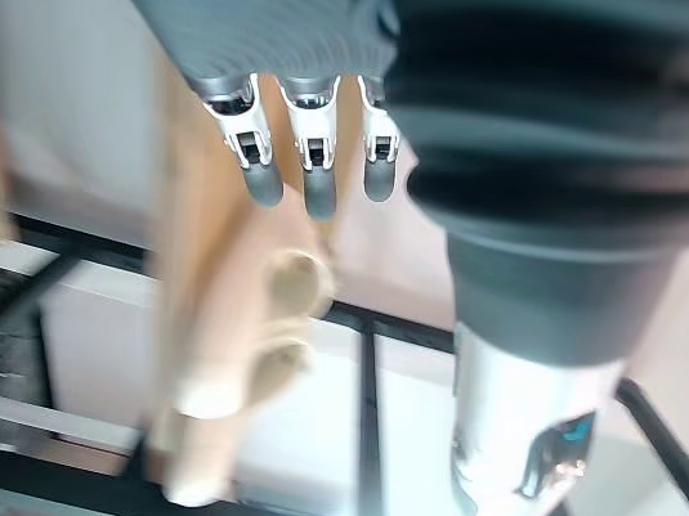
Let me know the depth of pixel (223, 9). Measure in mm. Roughly 54 mm.
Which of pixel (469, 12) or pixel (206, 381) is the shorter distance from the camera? Pixel (469, 12).
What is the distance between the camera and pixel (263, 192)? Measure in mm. Roughly 159 mm.
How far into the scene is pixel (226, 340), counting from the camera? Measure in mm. Roughly 189 mm.
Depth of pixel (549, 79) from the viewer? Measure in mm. Roughly 42 mm.
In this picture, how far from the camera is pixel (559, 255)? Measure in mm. Roughly 50 mm.
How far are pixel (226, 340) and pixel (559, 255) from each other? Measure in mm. Roughly 169 mm.
